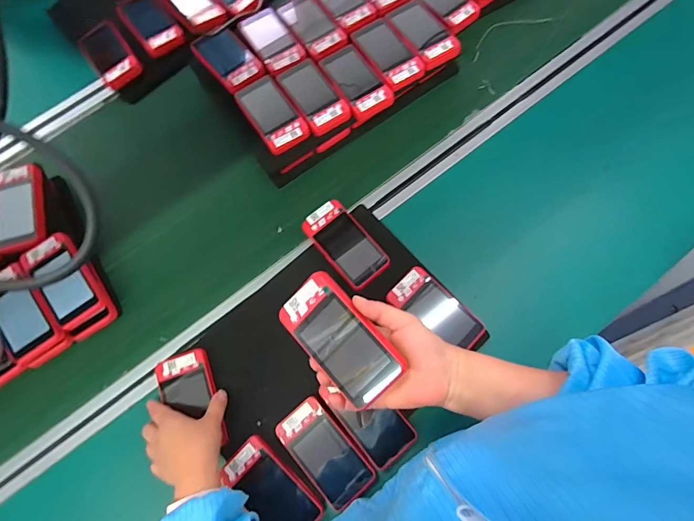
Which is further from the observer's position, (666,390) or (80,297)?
(80,297)

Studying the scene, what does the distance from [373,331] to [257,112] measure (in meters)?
0.383

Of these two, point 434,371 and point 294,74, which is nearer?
point 434,371

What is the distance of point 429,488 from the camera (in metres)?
0.251

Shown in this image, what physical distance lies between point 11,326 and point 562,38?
0.912 meters

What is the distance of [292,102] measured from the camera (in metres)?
0.581

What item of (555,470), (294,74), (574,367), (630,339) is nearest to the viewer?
(555,470)

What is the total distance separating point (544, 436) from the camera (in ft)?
0.801

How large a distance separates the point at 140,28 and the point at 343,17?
1.085ft

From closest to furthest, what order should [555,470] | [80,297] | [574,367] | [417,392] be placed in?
[555,470] < [574,367] < [417,392] < [80,297]

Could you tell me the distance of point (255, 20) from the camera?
0.621 metres

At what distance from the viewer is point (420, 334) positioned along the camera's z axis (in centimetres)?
36.3

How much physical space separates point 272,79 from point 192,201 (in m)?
0.222

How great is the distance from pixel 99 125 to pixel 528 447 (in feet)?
2.311

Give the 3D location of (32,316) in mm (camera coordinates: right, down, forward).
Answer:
(-398, 70, 518)

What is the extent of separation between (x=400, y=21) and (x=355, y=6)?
7.4cm

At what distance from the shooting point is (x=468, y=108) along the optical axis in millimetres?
652

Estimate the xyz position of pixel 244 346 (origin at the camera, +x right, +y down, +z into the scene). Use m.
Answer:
(-0.133, 0.111, 0.532)

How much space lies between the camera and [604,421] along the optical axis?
0.233m

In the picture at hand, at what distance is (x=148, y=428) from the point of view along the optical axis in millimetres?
473

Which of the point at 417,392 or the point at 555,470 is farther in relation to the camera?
the point at 417,392

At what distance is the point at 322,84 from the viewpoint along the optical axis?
1.940 ft

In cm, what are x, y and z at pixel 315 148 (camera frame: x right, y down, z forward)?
(-4.7, -16.5, 60.6)
